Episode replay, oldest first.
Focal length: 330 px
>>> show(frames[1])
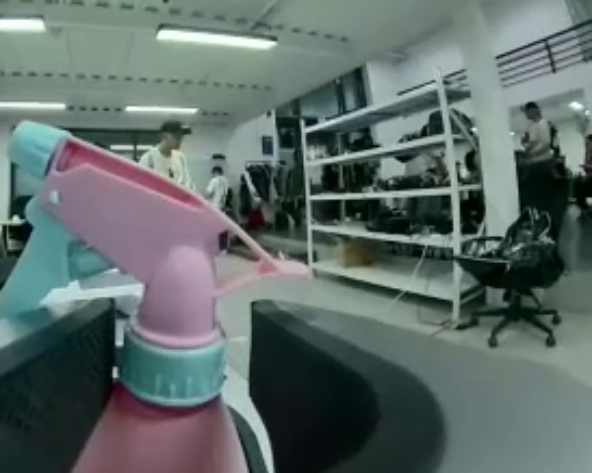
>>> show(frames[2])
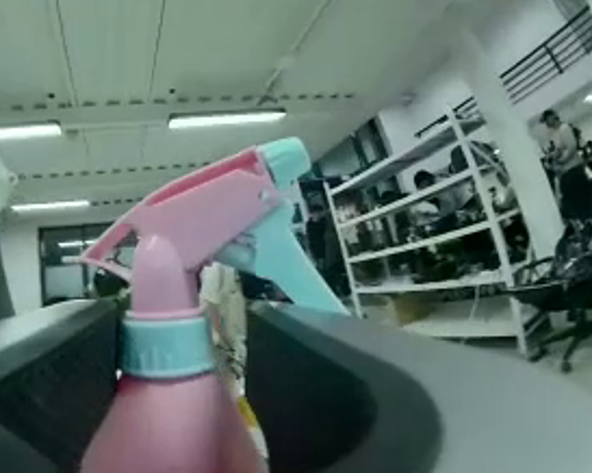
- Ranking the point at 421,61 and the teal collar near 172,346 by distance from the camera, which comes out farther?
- the point at 421,61
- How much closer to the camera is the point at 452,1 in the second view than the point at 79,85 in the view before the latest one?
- 0.78 m
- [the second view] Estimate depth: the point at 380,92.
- about 3.99 m
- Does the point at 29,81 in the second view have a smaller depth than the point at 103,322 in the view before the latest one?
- no
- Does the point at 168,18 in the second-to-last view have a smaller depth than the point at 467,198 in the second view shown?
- yes
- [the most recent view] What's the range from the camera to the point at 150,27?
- about 1.87 m
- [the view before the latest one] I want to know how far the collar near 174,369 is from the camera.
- about 0.09 m
